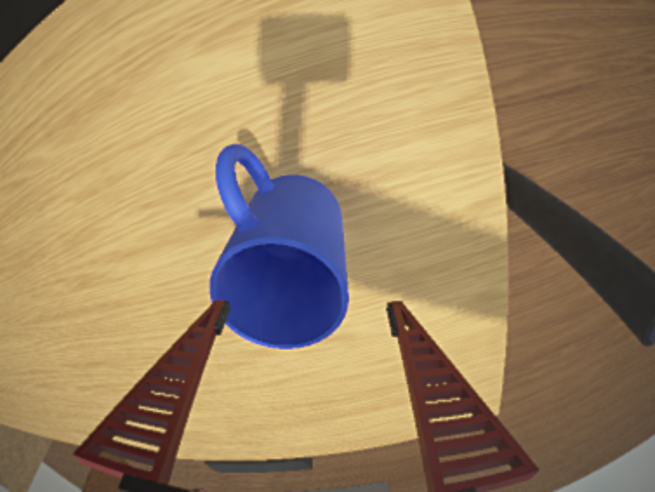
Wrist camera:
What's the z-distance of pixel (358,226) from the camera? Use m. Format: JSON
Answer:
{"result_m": 0.236}
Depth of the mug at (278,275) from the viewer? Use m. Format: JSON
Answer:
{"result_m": 0.225}
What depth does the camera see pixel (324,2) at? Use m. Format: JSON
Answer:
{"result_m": 0.163}
